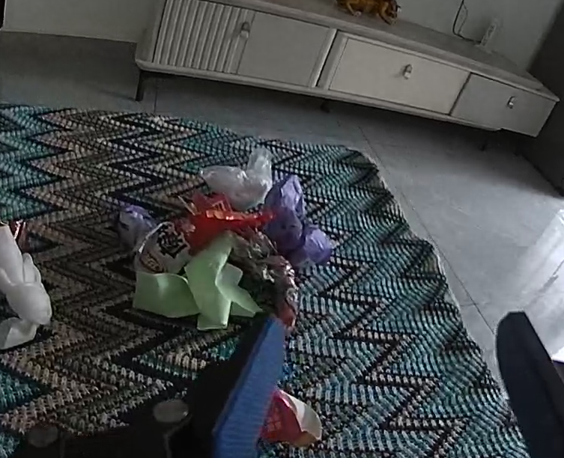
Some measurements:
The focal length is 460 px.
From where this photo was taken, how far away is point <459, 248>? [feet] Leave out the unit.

4

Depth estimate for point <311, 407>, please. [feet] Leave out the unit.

1

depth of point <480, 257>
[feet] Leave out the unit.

4

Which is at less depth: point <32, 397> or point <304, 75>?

point <32, 397>

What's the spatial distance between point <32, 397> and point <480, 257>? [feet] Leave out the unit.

4

